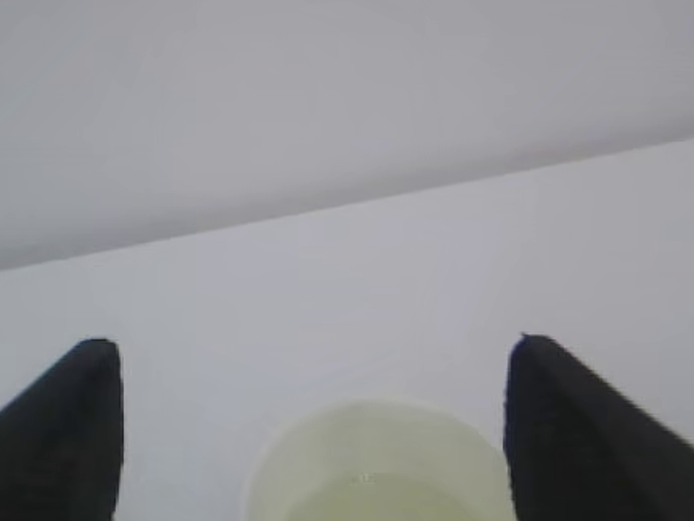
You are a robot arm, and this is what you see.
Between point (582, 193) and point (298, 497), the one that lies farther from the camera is point (582, 193).
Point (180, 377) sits 36.1 centimeters from the camera.
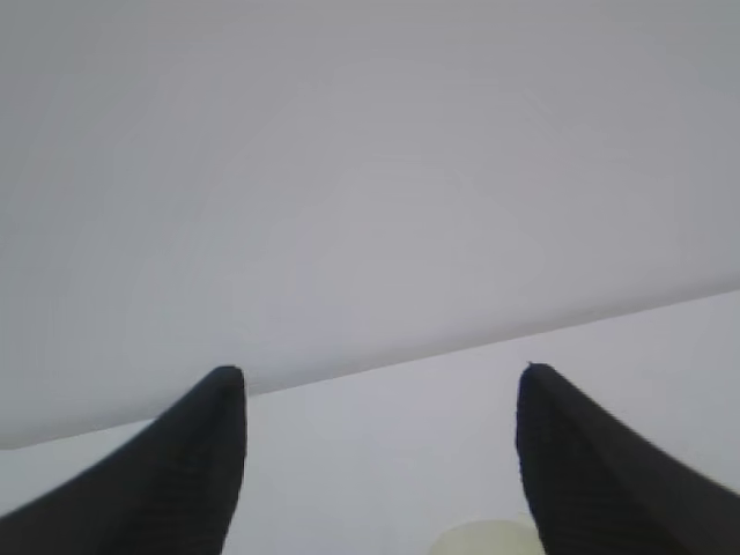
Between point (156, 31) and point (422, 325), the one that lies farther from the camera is point (422, 325).
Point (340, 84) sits 41.5 centimeters from the camera.
